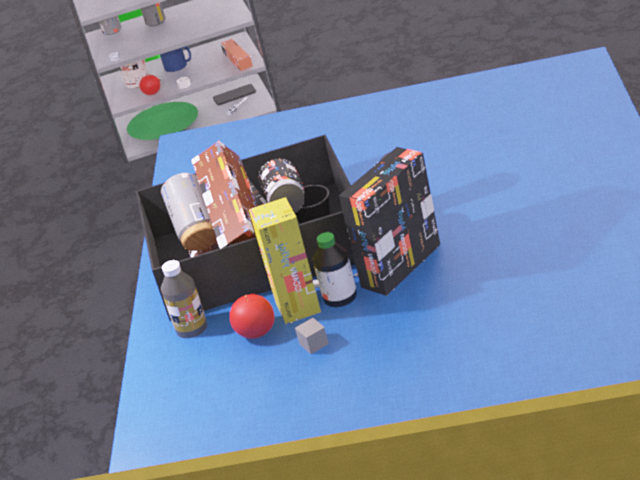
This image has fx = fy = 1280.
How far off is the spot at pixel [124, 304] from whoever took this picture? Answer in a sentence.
I'd estimate 3.54 m.
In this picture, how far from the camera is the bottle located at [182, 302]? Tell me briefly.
2.28 m or so.
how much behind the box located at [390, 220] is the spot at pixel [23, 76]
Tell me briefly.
2.70 m farther.
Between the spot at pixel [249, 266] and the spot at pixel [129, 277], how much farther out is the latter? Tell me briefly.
1.29 m behind.
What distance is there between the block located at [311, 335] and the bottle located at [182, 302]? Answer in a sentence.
It's about 0.25 m.
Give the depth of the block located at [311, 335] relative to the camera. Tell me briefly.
Approximately 2.20 m.
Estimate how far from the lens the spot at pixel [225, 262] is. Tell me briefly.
Roughly 2.34 m.
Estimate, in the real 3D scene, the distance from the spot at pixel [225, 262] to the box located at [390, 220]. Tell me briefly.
Somewhere around 0.32 m.
